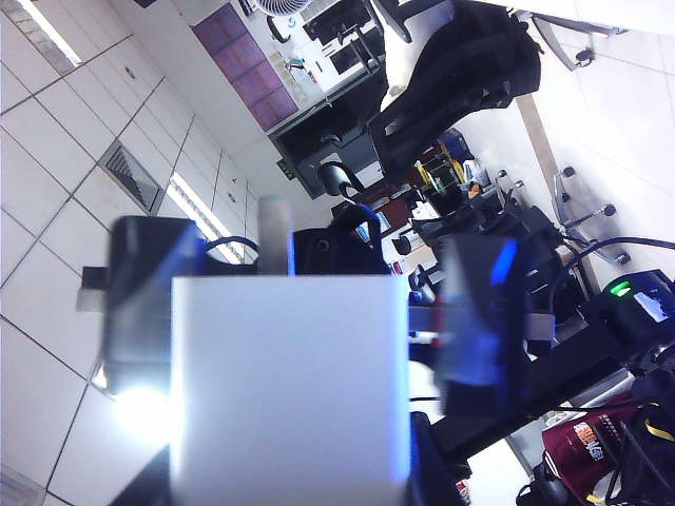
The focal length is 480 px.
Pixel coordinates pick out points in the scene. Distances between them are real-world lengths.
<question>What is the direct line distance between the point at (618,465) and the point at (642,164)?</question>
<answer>50.7 inches</answer>
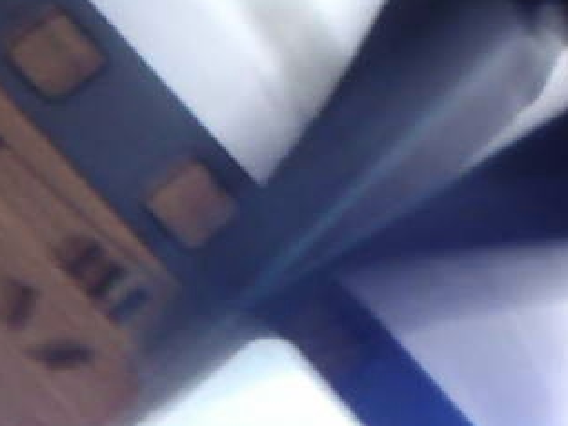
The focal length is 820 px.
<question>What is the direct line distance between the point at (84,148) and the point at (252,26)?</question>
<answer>2.3 inches</answer>
